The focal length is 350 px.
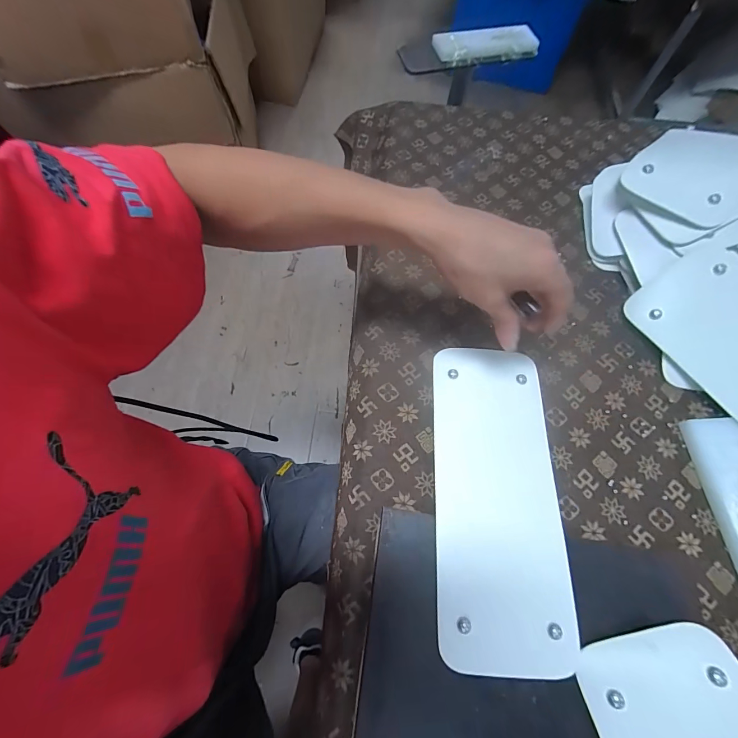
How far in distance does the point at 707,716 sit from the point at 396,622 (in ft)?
0.779

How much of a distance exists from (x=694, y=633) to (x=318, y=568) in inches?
15.07

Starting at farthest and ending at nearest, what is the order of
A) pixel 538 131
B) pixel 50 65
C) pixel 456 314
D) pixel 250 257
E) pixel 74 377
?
pixel 250 257, pixel 50 65, pixel 538 131, pixel 456 314, pixel 74 377

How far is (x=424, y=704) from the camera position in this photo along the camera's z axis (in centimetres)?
28.6

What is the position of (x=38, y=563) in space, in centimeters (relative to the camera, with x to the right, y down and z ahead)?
(-15.3, 9.0, 16.2)

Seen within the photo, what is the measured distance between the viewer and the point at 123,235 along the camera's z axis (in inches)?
8.58

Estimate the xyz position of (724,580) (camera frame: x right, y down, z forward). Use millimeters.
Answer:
(334, 198, 328)

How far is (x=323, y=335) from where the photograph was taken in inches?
48.25

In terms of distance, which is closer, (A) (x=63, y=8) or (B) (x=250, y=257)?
(A) (x=63, y=8)

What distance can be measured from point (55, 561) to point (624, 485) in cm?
45.6

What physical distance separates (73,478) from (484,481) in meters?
0.328

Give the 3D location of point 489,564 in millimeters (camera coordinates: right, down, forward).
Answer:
(110, 180, 320)

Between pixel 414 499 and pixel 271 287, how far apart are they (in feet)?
3.648

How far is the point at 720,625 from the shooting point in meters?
0.312

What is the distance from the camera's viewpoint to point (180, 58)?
35.53 inches

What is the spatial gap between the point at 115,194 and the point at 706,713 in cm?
55.5

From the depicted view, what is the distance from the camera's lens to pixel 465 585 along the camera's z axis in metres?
0.313

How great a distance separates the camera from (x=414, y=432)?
37.5 centimetres

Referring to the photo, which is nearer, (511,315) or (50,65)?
(511,315)

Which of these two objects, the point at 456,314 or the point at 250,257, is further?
the point at 250,257

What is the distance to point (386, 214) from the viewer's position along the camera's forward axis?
0.267 metres

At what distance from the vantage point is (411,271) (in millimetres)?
451

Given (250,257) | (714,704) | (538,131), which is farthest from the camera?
(250,257)
